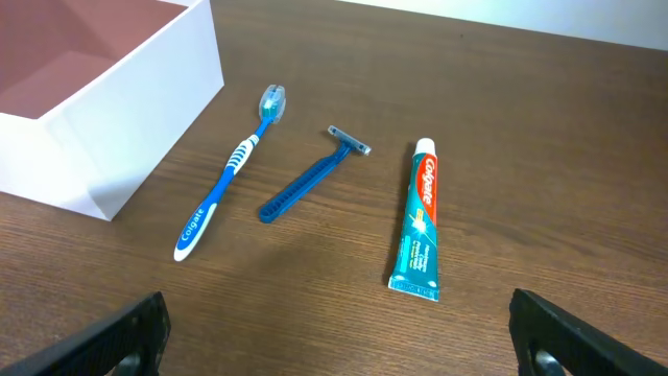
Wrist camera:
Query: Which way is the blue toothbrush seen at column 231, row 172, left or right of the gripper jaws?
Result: left
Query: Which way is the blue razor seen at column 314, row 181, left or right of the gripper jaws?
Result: left
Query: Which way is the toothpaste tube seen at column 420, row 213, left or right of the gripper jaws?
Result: right
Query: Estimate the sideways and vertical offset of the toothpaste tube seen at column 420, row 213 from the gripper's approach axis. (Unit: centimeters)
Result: 6.7 right / 5.4 down
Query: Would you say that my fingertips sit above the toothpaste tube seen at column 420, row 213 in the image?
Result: no
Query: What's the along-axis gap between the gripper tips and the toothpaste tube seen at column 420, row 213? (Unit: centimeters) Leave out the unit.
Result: 15.5
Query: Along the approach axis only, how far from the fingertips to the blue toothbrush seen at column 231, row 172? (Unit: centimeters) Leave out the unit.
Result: 18.5
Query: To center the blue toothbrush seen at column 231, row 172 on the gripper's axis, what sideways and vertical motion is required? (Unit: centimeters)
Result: 8.3 left / 3.4 down
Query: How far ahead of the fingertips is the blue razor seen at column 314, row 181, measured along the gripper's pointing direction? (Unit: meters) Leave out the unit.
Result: 0.190
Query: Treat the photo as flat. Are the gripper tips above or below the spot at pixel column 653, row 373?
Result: above
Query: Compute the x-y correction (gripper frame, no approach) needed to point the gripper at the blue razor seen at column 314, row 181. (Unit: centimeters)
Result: 1.5 left / 4.3 down
